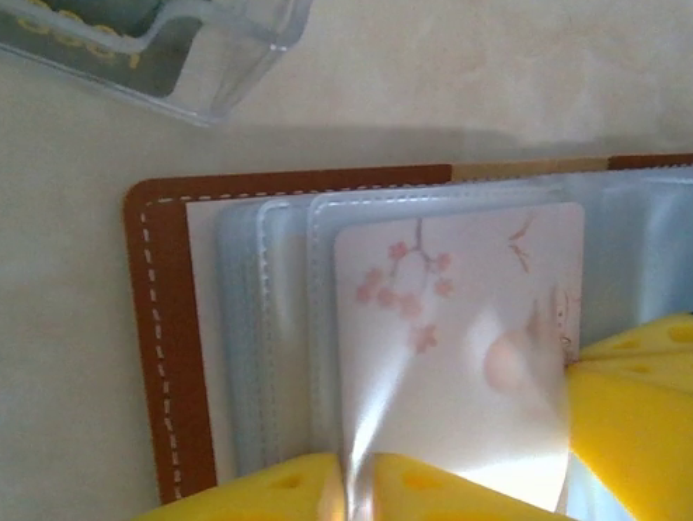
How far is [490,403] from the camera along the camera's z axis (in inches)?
4.01

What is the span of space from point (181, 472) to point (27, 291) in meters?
0.038

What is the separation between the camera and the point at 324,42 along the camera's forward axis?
0.098 meters

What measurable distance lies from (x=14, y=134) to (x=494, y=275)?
0.260 ft

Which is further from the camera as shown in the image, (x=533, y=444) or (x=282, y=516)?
(x=533, y=444)

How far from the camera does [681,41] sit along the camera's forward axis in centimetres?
14.0

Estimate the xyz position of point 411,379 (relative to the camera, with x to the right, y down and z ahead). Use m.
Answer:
(0.011, 0.020, 0.093)

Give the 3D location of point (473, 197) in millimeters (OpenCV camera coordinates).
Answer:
(22, -11, 97)

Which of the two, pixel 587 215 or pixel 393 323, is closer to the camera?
pixel 393 323

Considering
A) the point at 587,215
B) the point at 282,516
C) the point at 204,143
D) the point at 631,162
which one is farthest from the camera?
the point at 631,162

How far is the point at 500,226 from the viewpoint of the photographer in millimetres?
99

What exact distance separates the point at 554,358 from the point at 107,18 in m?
0.095

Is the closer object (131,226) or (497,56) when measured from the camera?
(131,226)

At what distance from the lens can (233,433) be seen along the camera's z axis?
9.1cm

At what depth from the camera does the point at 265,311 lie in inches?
3.29

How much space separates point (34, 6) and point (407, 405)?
0.079 meters

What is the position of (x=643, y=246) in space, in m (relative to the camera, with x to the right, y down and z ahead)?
(0.067, -0.003, 0.124)

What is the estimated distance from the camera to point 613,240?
0.391ft

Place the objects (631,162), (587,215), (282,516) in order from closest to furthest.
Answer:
(282,516) → (587,215) → (631,162)

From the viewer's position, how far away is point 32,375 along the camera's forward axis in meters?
0.082

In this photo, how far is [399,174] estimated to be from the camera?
4.21 inches

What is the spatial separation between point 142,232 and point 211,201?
0.012 metres

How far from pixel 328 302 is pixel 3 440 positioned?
53 mm
